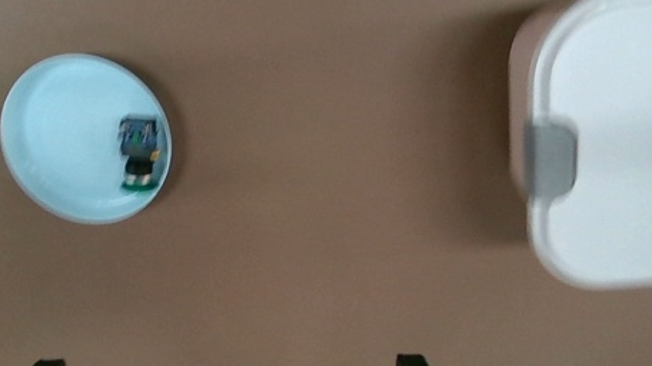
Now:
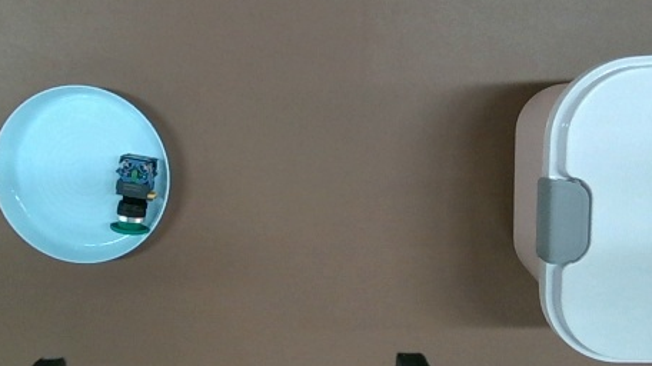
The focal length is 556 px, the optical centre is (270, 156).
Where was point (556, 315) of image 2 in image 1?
[545, 244]
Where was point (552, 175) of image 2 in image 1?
[536, 119]
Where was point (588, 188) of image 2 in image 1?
[573, 128]
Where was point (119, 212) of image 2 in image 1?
[127, 171]
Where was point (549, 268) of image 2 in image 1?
[537, 201]
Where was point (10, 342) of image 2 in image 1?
[48, 294]
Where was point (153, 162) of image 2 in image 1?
[152, 121]
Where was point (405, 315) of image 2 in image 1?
[409, 242]
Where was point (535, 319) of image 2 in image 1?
hidden
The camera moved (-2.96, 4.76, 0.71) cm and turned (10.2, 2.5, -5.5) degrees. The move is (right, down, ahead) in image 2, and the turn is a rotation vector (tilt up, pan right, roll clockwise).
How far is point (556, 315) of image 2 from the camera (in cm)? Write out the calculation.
Match in image 1: (545, 244)
Lens distortion: small
Corrected for the turn = (545, 244) rotated by (-10.2, -2.5, 5.5) degrees = (513, 373)
Parallax in y = 373 - 315 = 58 px
Pixels from centre = 373 - 156 = 217 px
Depth = (focal length × move down - pixels from centre × move ahead) / parallax = (556 × 4.76 - 217 × 0.71) / 58 = (2646.56 - 154.07) / 58 = 2492.49 / 58 = 43.0 cm
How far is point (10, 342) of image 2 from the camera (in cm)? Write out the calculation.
Match in image 1: (48, 294)
Lens distortion: small
Corrected for the turn = (48, 294) rotated by (-10.2, -2.5, 5.5) degrees = (-13, 383)
Parallax in y = 383 - 342 = 41 px
Pixels from centre = 383 - 156 = 227 px
Depth = (focal length × move down - pixels from centre × move ahead) / parallax = (556 × 4.76 - 227 × 0.71) / 41 = (2646.56 - 161.17) / 41 = 2485.39 / 41 = 60.6 cm
